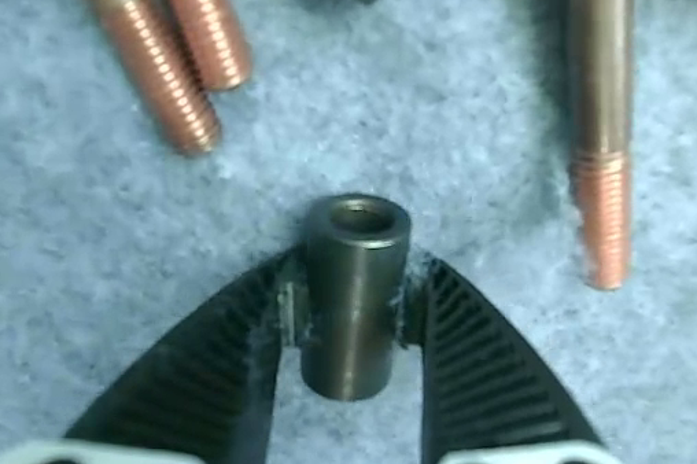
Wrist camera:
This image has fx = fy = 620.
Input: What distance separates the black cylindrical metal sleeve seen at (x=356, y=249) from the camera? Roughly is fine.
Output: 10 cm, roughly.
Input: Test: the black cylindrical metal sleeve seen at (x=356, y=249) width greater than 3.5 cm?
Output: no
